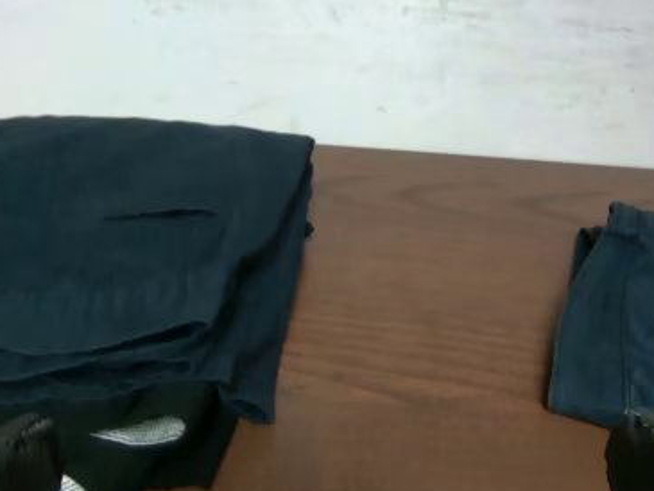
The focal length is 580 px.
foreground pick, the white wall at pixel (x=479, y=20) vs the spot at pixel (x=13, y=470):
The spot at pixel (x=13, y=470)
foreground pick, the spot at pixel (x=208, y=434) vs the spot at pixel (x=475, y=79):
The spot at pixel (x=208, y=434)
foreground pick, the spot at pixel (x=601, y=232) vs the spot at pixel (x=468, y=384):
The spot at pixel (x=468, y=384)
